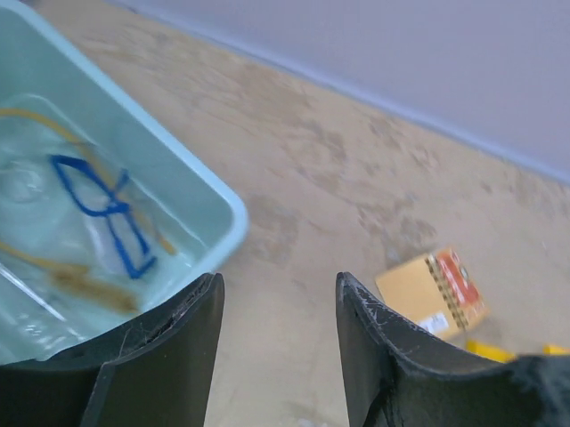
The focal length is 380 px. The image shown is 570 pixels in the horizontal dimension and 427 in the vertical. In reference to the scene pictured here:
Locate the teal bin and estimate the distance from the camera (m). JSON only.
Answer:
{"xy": [183, 151], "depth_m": 0.315}

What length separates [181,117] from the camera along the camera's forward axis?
0.50 meters

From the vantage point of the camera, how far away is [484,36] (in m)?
0.49

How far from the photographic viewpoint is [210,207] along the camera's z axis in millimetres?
335

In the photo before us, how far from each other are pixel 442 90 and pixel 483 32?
0.349ft

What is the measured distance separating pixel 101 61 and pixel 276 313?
38.4 cm

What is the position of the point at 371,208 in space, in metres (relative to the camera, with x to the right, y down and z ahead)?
(0.122, -0.007, 0.532)

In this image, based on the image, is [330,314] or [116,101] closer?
[116,101]

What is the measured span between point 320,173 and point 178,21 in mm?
299

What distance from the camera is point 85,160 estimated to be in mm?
425

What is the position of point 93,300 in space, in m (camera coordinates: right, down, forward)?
(-0.186, 0.084, 0.376)

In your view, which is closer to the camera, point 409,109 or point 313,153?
point 313,153

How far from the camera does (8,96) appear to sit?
0.39 meters

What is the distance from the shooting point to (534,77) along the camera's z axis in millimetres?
526

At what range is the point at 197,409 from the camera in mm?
108

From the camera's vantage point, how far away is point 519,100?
22.30 inches

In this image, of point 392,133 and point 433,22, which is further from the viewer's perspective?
point 392,133

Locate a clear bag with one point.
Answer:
(49, 205)

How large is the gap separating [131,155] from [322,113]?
30.1 cm
